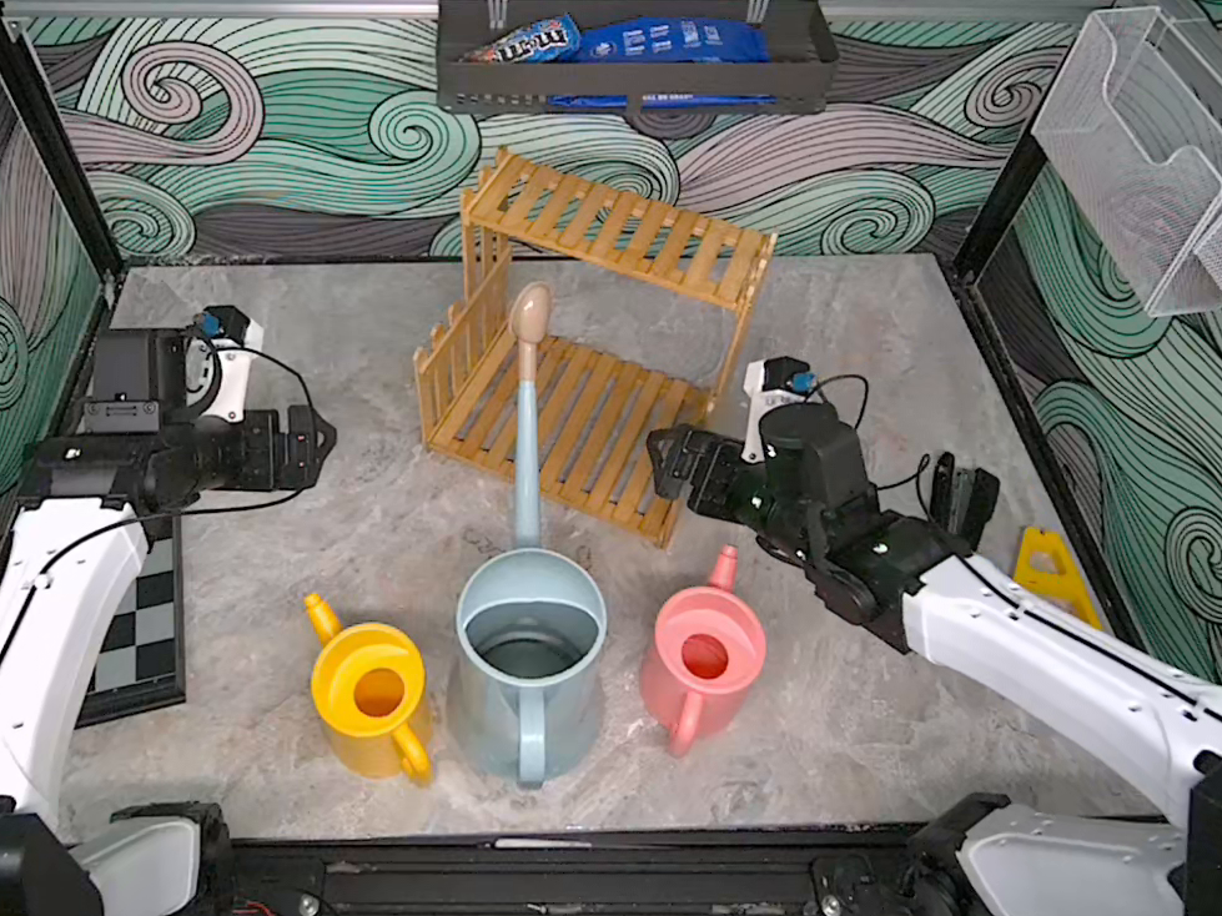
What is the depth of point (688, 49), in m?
0.93
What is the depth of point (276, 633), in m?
0.90
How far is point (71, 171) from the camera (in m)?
1.14
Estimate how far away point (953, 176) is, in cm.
117.4
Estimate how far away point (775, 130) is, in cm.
112.6
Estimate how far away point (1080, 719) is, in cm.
49.1
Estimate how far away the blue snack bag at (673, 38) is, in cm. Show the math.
Real size ≈ 19.7 cm
Edge pixels: (579, 38), (767, 38)
Size in pixels = 767 - 579 = 188 px
Focal length ≈ 910 px
Distance = focal length · real size / size in pixels = 910 · 19.7 / 188 = 95.4 cm
